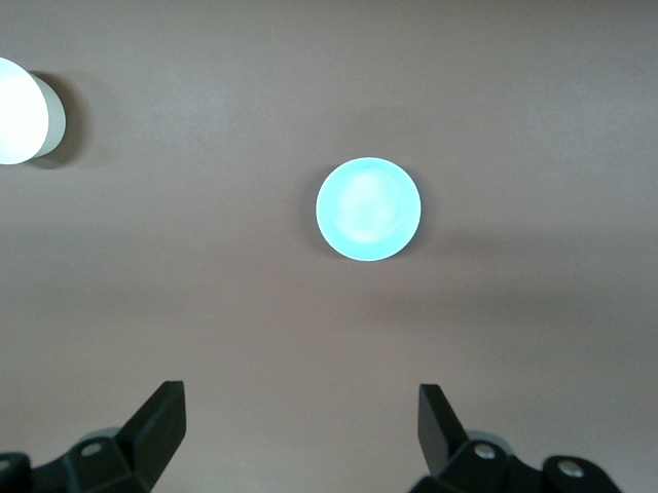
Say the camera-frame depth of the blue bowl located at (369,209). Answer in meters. 0.494
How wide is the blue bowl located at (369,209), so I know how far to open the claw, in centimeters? 12.2
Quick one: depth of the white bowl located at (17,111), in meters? 0.470
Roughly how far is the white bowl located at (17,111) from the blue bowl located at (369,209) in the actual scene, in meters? 0.437
